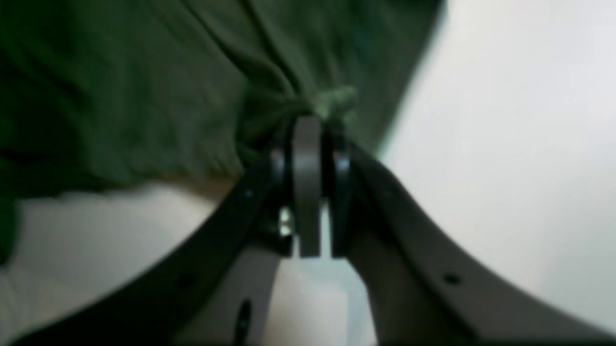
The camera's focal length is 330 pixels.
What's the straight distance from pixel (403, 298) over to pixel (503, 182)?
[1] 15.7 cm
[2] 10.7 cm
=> 1
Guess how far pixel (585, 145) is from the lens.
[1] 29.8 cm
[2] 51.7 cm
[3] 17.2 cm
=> 3
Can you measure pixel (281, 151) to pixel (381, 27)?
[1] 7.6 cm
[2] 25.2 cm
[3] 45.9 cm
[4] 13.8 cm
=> 4
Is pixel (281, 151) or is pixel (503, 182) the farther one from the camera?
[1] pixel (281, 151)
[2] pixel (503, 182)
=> 2
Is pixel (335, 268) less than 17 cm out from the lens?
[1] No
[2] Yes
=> 1
